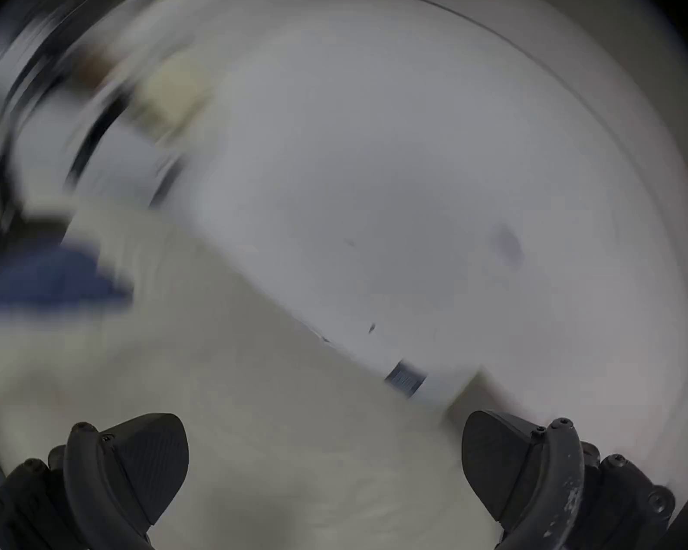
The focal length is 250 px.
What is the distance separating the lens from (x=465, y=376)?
1.164 metres

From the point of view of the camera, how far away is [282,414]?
1.644ft

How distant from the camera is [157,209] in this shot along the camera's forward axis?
4.415 ft

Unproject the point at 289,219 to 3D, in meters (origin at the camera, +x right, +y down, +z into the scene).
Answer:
(-0.276, -0.289, 1.236)

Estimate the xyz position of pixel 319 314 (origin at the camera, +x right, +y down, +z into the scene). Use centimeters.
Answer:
(-12.4, 20.2, 123.7)

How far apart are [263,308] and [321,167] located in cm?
76.6

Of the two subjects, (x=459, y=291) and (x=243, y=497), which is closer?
(x=243, y=497)

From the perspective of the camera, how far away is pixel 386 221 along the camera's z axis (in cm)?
118.2

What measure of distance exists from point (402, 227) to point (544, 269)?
0.855 metres

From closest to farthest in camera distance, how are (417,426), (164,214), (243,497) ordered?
(243,497), (417,426), (164,214)

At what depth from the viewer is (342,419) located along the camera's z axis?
22.93 inches

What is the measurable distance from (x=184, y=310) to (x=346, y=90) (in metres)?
1.368

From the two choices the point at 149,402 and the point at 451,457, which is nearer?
the point at 149,402

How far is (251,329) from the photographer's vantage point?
0.801m

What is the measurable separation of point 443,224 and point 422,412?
86.1 centimetres

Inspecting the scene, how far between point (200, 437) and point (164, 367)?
0.618 feet

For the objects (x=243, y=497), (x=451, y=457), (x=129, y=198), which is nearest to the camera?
(x=243, y=497)

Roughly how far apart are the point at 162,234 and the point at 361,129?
1.197 metres

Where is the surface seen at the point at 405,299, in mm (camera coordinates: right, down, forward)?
(304, 120, 1188)

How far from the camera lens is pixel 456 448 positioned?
0.639m

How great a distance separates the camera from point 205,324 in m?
0.658

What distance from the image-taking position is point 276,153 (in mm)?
1230

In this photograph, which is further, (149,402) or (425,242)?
(425,242)
